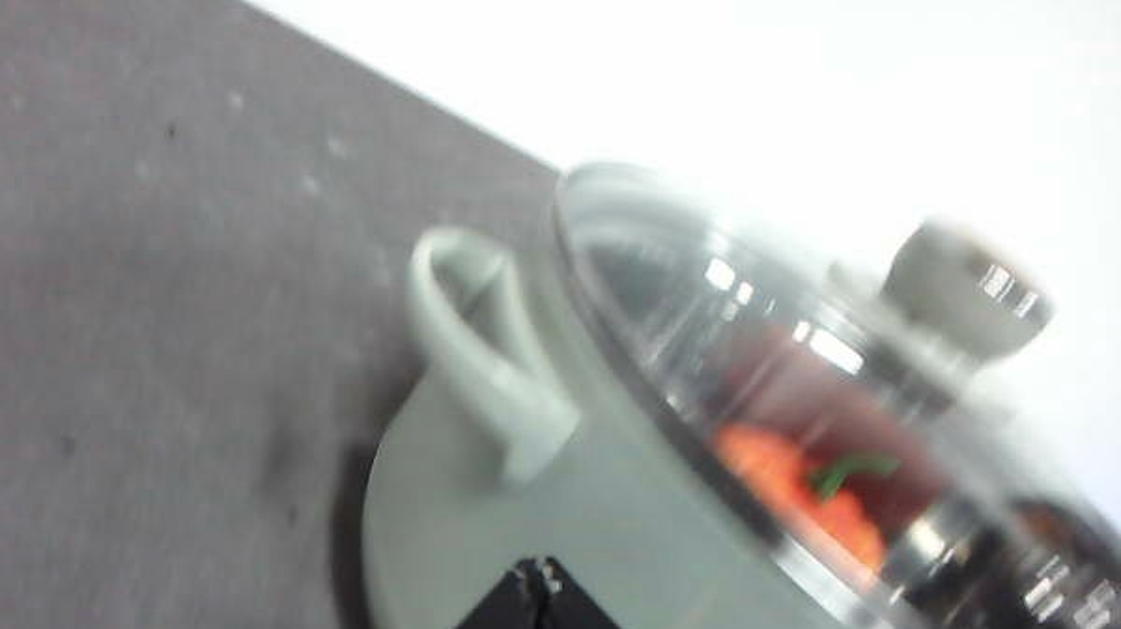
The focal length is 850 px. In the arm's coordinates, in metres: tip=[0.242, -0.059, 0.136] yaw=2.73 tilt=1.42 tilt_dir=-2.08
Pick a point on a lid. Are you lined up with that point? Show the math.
Lid: pixel (808, 396)
Going straight down, the gripper lands: below the image
Offset right in the image ≈ 0.131 m
Offset up in the image ≈ 0.192 m
Image right, in the arm's axes = (cos(yaw), sin(yaw)) = (cos(2.73), sin(2.73)) = (-0.916, 0.400)
Image up, in the arm's axes = (-sin(yaw), cos(yaw)) = (-0.400, -0.916)
Move = offset right × image right + offset up × image up = 0.131 × (-0.916, 0.400) + 0.192 × (-0.400, -0.916) = (-0.197, -0.123) m
Target = tip + move = (0.242, -0.059) + (-0.197, -0.123) = (0.045, -0.182) m
Length of the move = √((-0.197)² + (-0.123)²) = 0.232 m
Lined up (within 0.02 m)? 0.232 ≥ 0.02, so no
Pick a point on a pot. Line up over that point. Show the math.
Pot: pixel (604, 363)
Going straight down, the gripper lands: below the image
Offset right in the image ≈ 0.014 m
Offset up in the image ≈ 0.078 m
Image right, in the arm's axes = (cos(yaw), sin(yaw)) = (cos(2.73), sin(2.73)) = (-0.916, 0.400)
Image up, in the arm's axes = (-sin(yaw), cos(yaw)) = (-0.400, -0.916)
Move = offset right × image right + offset up × image up = 0.014 × (-0.916, 0.400) + 0.078 × (-0.400, -0.916) = (-0.044, -0.066) m
Target = tip + move = (0.242, -0.059) + (-0.044, -0.066) = (0.198, -0.125) m
Length of the move = √((-0.044)² + (-0.066)²) = 0.079 m
Lined up before moving (within 0.02 m)? 0.079 ≥ 0.02, so no
